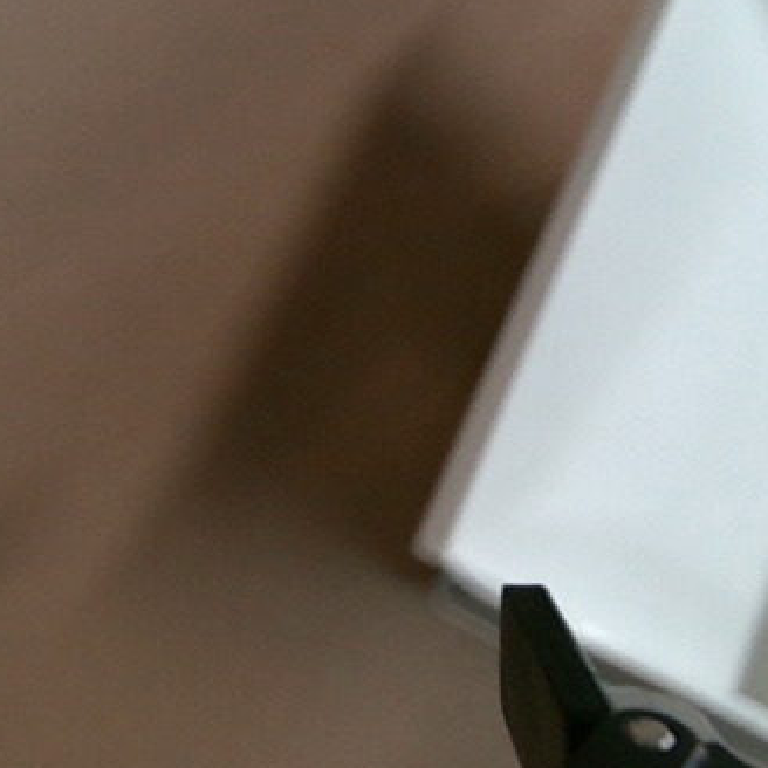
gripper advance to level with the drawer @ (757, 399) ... 20.6cm
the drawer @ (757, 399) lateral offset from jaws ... 20.0cm to the right
